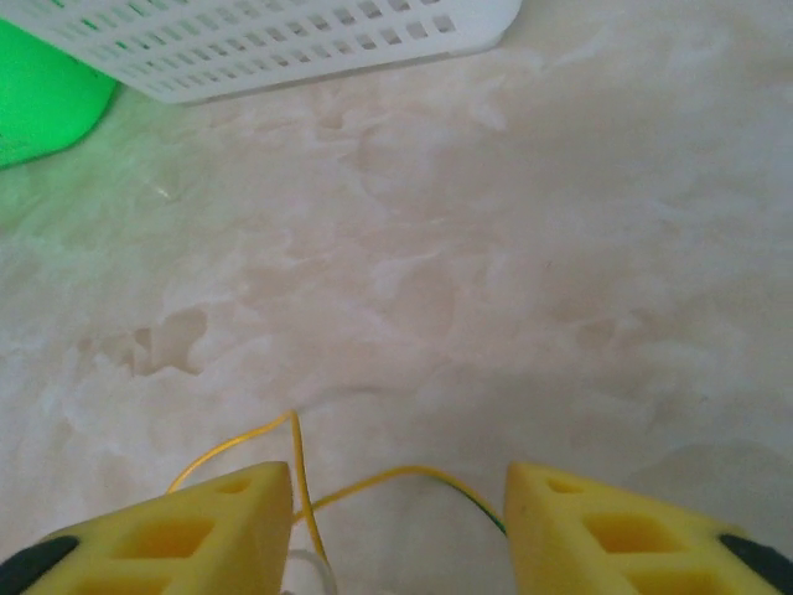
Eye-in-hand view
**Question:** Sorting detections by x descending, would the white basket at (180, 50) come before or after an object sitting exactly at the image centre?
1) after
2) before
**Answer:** 1

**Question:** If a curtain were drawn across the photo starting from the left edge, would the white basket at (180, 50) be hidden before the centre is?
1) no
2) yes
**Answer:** 2

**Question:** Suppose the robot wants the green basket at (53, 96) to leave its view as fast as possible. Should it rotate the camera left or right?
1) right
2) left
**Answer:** 1

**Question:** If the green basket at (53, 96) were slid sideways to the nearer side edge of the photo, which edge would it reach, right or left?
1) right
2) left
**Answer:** 2

